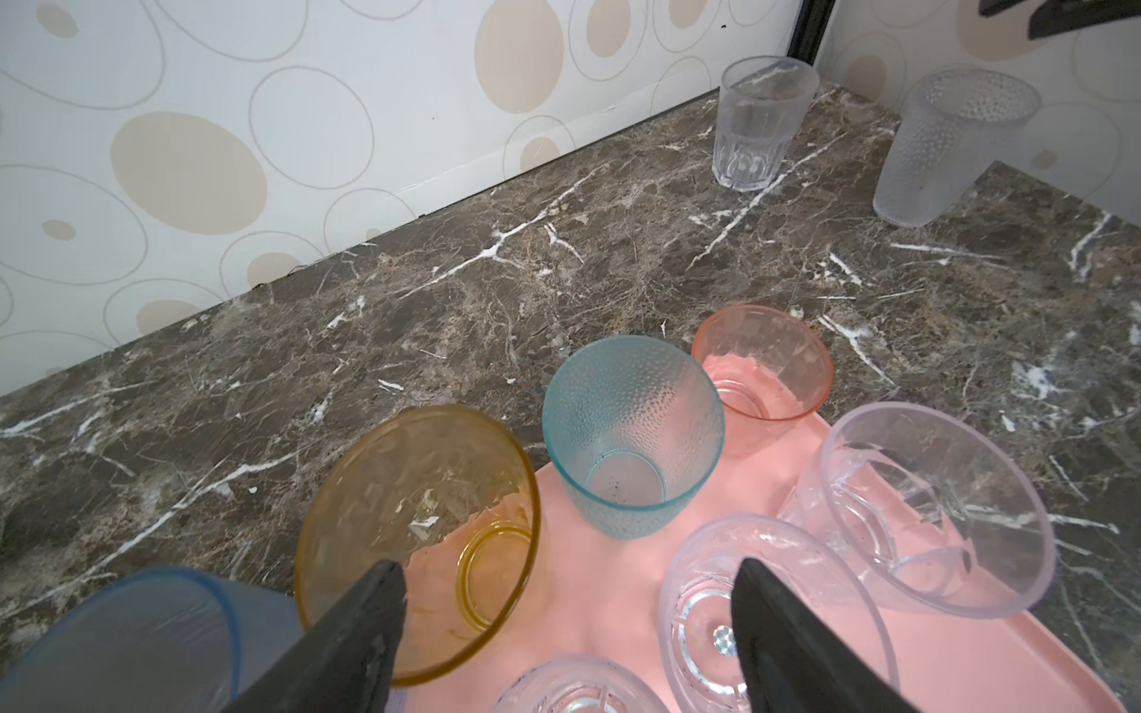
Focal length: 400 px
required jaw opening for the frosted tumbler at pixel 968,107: 8 centimetres
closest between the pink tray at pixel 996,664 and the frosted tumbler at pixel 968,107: The pink tray
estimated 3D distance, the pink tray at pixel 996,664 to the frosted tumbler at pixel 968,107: 38 centimetres
